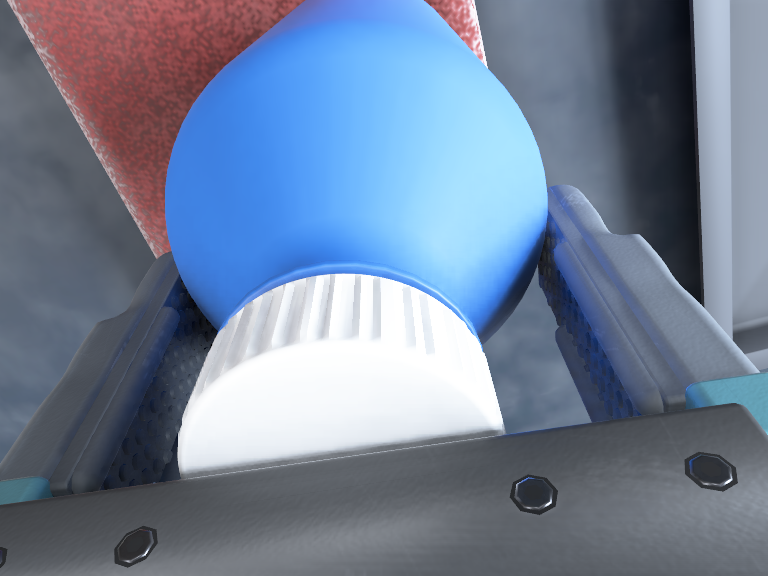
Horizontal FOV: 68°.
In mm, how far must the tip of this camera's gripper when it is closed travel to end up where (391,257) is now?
66

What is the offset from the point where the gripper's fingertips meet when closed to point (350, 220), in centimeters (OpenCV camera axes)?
(-0.2, -0.5, -6.2)

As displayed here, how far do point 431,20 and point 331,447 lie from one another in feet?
0.398

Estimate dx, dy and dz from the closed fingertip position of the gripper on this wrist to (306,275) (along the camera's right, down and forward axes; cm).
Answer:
(-0.7, 0.4, -7.6)

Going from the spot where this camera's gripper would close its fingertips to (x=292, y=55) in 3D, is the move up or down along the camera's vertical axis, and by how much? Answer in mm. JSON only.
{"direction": "up", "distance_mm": 38}

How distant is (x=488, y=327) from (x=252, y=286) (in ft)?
0.164

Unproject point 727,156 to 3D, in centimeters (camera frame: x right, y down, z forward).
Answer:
(19.4, -7.4, 32.3)

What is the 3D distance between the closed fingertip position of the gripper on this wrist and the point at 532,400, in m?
0.339

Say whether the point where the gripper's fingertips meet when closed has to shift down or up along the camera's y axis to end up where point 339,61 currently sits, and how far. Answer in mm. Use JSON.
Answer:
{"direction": "up", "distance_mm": 36}

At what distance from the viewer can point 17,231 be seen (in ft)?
1.220

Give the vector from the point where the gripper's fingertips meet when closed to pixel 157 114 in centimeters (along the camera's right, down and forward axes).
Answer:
(-11.3, -8.3, 14.2)

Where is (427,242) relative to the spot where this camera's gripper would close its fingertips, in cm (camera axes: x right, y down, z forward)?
(1.1, -0.1, -6.0)

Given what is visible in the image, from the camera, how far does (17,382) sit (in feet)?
1.431

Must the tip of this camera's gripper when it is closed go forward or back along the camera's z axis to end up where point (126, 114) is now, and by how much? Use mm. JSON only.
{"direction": "forward", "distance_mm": 142}

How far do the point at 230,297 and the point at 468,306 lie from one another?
0.042 metres

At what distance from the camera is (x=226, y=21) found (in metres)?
0.274

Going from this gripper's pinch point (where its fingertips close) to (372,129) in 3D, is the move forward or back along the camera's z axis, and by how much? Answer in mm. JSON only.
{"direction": "back", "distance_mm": 54}

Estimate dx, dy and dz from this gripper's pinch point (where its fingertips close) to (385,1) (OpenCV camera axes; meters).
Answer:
(0.004, -0.072, 0.003)

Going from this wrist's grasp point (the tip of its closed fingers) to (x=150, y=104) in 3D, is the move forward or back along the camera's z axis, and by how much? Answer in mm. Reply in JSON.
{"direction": "forward", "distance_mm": 140}

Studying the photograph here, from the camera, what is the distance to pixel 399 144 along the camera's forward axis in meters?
0.099
